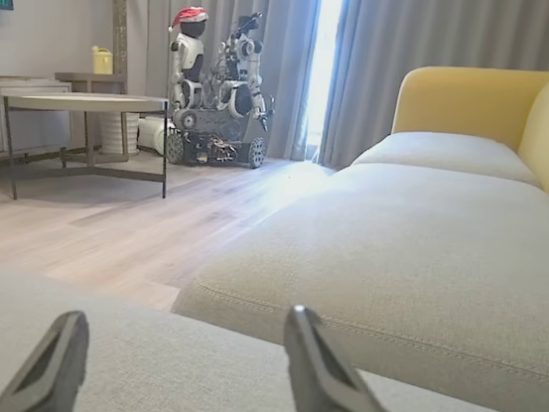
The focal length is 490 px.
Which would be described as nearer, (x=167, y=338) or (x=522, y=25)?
(x=167, y=338)

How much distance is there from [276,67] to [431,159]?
2326mm

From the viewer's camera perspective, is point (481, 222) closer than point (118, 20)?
Yes

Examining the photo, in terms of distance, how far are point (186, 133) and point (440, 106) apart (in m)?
1.57

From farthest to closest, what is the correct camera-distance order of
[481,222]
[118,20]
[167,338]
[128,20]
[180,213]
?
[128,20] > [118,20] > [180,213] > [481,222] > [167,338]

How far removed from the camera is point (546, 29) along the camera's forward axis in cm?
333.9

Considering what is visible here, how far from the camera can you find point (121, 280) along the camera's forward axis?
1373mm

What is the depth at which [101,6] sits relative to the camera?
3.56m

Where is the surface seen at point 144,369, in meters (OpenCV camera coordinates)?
(-0.092, 0.117, 0.331)

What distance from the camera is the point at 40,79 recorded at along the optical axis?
8.845 feet

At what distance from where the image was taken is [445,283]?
61.9 cm

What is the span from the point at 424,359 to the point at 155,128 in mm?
3358

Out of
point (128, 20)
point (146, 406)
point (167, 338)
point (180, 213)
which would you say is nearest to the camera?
point (146, 406)

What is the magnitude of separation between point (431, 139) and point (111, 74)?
1881mm

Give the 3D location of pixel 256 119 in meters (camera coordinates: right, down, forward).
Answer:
(-0.136, -0.575, 3.489)

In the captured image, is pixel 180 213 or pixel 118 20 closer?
pixel 180 213

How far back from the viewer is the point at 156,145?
12.000 ft

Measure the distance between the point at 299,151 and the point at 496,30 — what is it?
1391mm

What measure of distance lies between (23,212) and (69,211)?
0.644 feet

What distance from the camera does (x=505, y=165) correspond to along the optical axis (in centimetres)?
177.1

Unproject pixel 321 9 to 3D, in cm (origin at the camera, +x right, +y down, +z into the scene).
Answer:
(29.2, -133.6, 373.7)

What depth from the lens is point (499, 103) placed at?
2638 mm

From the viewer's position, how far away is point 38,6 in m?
2.96
